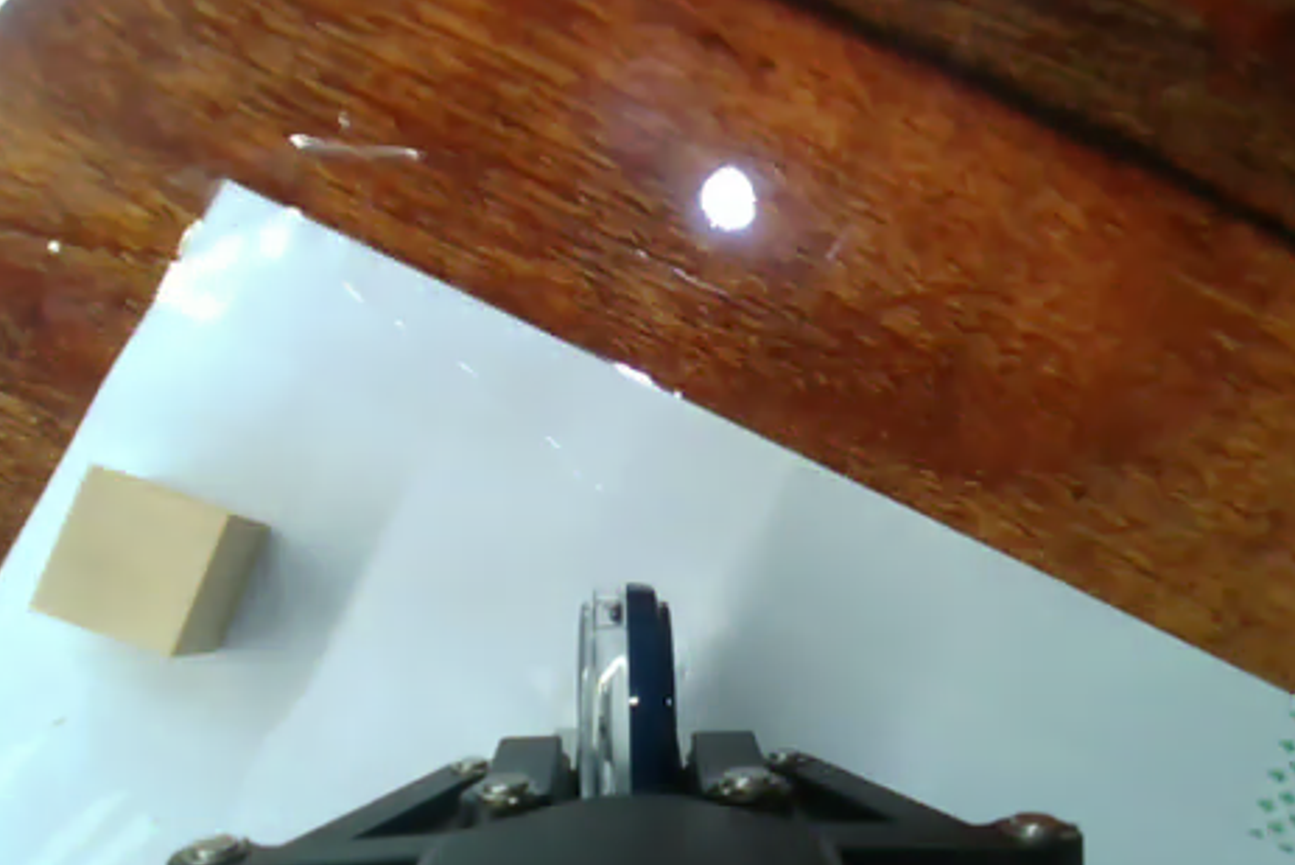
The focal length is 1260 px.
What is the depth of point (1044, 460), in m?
0.291
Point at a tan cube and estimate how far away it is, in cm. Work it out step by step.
Location: (152, 558)
Edge pixels: (62, 535), (236, 598)
Apparent size = √((236 − 62)² + (598 − 535)²) = 185 px
True size ≈ 3.6 cm
Depth = focal length × true size / apparent size = 1260 × 3.6 / 185 = 24.5 cm
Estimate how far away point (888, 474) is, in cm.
28.9
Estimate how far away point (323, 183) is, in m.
0.295
